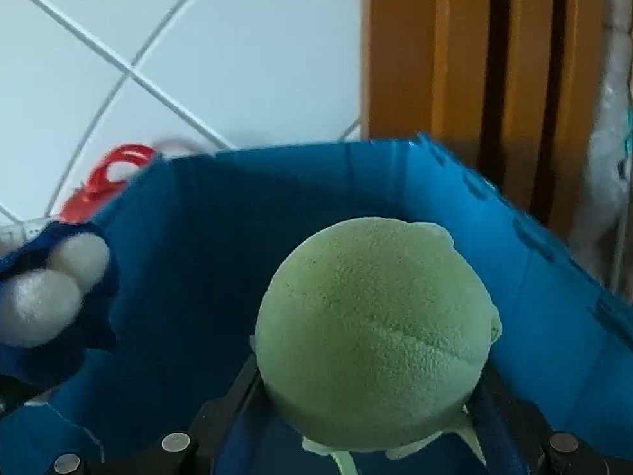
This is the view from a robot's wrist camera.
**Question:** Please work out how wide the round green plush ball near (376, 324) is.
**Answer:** 62mm

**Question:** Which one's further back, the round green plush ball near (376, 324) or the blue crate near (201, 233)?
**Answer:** the blue crate

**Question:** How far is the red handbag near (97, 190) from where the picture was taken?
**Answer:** 558mm

